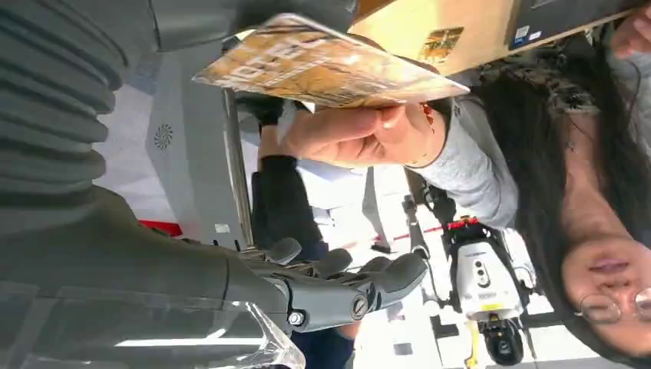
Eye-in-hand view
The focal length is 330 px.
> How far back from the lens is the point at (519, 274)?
1.7 metres.
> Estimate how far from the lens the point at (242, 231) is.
1.2 metres.
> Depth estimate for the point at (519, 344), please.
1.7 metres.
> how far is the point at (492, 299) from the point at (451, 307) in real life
0.2 metres.
